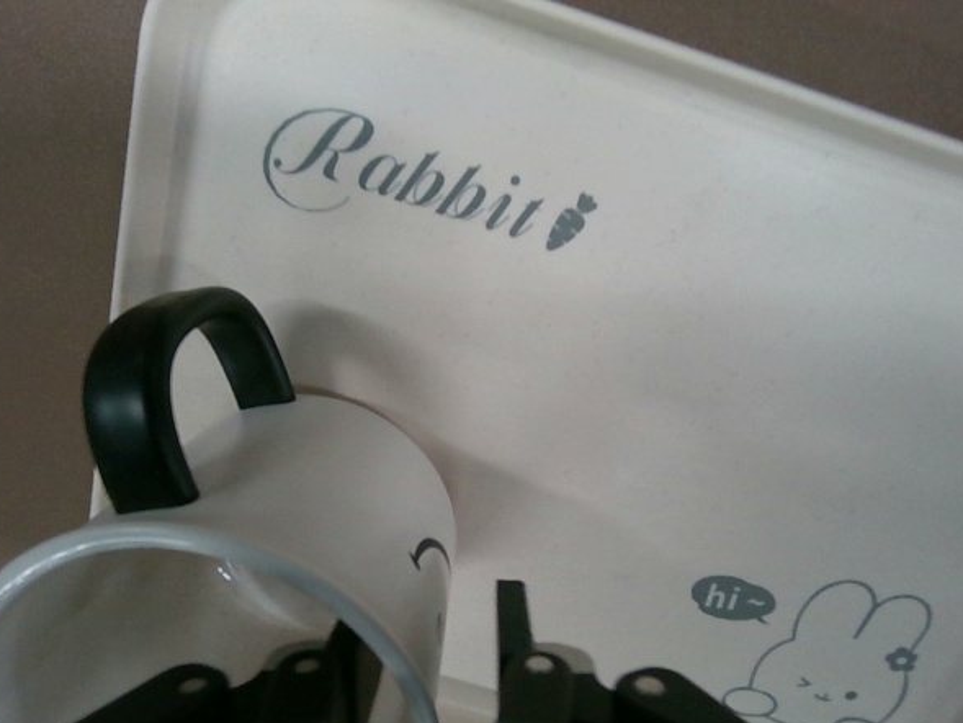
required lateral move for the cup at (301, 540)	left
